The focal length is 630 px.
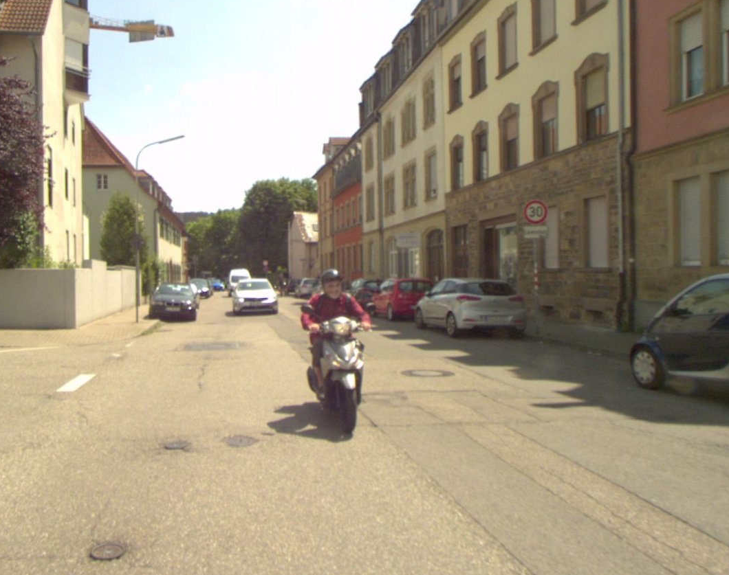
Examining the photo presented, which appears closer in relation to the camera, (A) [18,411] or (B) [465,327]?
(A) [18,411]

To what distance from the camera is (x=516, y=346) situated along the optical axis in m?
15.2

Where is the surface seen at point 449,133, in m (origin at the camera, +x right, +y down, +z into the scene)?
(3.18, -6.43, 27.30)

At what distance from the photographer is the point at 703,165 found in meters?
14.0

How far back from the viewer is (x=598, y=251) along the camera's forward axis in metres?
17.8

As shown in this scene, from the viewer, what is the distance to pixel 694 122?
14.3 m

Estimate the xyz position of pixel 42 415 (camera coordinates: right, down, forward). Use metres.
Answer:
(-3.81, 1.52, 6.79)

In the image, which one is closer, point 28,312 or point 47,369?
point 47,369

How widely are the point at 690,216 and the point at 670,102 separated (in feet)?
8.23

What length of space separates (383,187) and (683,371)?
30.5 m

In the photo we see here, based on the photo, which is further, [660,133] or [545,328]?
[545,328]

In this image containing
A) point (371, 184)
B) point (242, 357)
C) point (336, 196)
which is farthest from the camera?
point (336, 196)

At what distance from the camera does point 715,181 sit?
13835 mm

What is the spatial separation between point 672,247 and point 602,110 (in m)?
4.41

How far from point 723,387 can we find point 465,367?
4124mm

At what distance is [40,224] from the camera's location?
56.3 ft

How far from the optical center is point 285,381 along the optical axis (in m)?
9.67

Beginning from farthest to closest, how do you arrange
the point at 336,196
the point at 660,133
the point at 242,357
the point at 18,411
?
the point at 336,196 > the point at 660,133 > the point at 242,357 > the point at 18,411

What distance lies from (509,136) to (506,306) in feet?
28.8

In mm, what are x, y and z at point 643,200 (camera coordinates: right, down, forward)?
(6019, -1987, 15728)

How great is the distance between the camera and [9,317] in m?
15.7

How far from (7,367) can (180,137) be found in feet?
74.3

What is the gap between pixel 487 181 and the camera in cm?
2348
